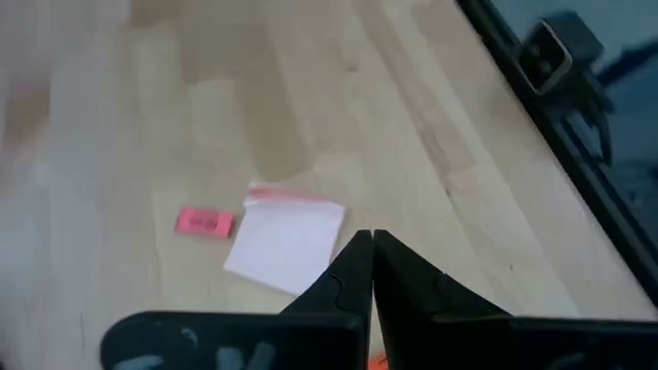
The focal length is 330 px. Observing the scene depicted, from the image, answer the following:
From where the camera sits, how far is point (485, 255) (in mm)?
246

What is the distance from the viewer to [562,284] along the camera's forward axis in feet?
0.769

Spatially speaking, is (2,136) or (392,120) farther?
(2,136)

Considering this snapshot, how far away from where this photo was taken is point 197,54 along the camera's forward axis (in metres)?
0.343

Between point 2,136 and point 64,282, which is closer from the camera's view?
point 64,282

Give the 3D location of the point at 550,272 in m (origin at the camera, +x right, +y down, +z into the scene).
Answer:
(0.157, 0.061, 0.238)

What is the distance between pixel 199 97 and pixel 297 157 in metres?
0.122

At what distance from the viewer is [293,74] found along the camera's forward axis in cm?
32.2

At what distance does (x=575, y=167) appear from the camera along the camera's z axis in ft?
0.855

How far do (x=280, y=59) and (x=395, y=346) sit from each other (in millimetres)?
311

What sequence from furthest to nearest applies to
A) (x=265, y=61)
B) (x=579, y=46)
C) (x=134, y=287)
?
(x=265, y=61) → (x=134, y=287) → (x=579, y=46)

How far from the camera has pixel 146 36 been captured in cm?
36.0

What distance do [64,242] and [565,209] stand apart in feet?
1.348

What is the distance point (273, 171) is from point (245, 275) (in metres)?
0.090

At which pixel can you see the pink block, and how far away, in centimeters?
(206, 222), 26.9 centimeters

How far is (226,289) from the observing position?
255 mm

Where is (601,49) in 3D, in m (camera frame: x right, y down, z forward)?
(0.191, -0.098, 0.233)

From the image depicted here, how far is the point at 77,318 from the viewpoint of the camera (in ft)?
0.847
